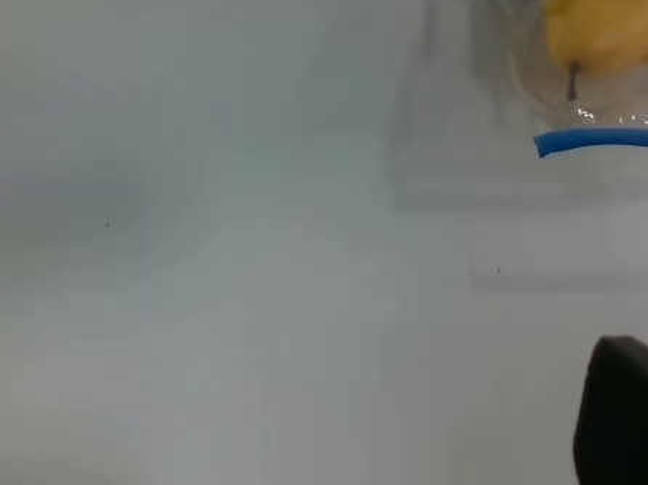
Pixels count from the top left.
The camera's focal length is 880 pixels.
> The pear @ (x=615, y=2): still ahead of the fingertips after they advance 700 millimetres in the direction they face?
no
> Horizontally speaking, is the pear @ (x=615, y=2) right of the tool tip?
yes
